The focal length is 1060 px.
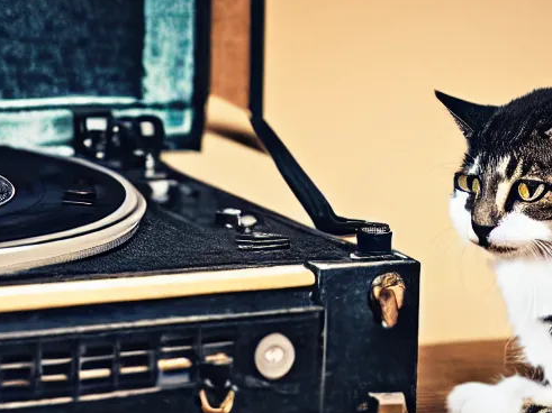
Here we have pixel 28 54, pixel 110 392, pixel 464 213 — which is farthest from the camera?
pixel 28 54

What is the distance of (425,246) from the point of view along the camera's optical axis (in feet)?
5.07

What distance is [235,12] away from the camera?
1.37m

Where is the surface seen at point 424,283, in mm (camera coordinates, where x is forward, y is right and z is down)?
(1554, 219, 114)

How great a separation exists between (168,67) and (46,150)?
0.19 metres

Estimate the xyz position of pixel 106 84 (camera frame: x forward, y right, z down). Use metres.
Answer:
(1.36, -0.22, -0.16)

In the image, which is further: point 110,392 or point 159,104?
point 159,104

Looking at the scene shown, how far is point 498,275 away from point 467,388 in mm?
125

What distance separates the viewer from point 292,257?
89 centimetres

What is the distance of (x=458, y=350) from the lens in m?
1.44

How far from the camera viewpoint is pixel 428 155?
1.52 metres

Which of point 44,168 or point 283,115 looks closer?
point 44,168

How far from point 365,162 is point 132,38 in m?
0.37

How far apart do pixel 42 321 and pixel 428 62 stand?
0.87 m

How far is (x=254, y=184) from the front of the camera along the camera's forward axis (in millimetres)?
1457

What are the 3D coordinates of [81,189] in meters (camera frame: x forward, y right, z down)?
(1.02, -0.19, -0.02)

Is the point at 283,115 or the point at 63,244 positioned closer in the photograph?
the point at 63,244

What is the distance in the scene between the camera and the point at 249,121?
4.22ft

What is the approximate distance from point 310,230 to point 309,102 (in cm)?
49

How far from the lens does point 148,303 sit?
80 centimetres

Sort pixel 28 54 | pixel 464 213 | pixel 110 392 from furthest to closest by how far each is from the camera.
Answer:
pixel 28 54, pixel 464 213, pixel 110 392

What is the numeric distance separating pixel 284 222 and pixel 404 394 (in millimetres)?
243

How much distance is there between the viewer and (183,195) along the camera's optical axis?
1.18m
